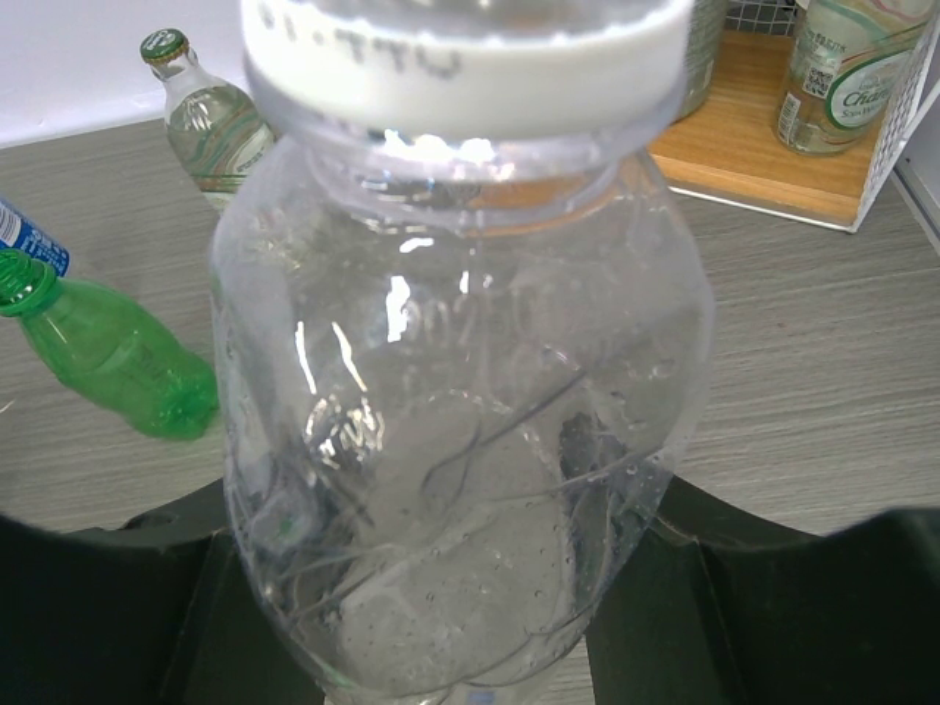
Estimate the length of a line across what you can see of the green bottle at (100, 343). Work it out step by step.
Physical size ≈ 5.6 cm
Opposite edges: (73, 388), (128, 298)
Size in the image = √((128 - 73)² + (388 - 298)²) = 105 px
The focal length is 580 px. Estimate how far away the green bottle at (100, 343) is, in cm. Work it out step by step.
Depth = focal length × physical size / size in the image = 580 × 5.6 / 105 = 30.9 cm
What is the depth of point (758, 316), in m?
0.37
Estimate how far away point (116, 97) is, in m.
0.61
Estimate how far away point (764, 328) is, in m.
0.36
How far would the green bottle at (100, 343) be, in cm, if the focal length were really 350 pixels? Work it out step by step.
Depth = focal length × physical size / size in the image = 350 × 5.6 / 105 = 18.7 cm
